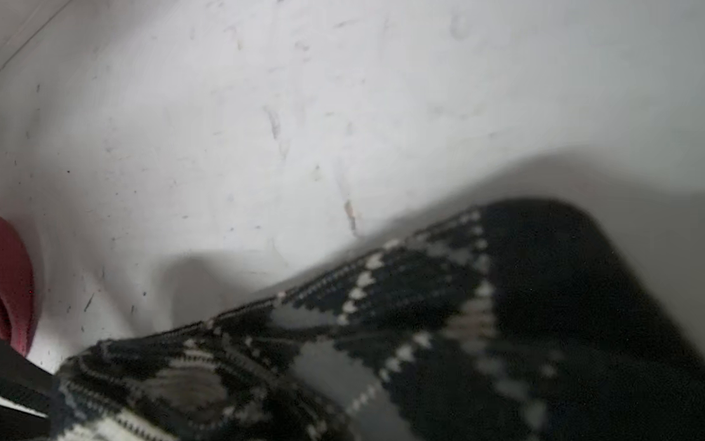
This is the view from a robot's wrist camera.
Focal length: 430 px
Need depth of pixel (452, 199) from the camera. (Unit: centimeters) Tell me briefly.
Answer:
In camera coordinates, pixel (452, 199) has a depth of 8.3 centimeters.
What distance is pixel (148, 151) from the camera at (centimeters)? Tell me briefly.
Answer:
From the viewpoint of this photo, pixel (148, 151) is 12.4 centimeters away.
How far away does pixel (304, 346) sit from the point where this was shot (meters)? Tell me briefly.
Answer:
From where the picture was taken, pixel (304, 346) is about 0.084 meters away.
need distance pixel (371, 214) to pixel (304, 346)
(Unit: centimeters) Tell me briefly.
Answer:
The estimated distance from pixel (304, 346) to pixel (371, 214) is 2.8 centimeters.
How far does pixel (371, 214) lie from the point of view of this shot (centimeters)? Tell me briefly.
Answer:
The depth of pixel (371, 214) is 9.0 centimeters.
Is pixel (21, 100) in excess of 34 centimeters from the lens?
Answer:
Nope.
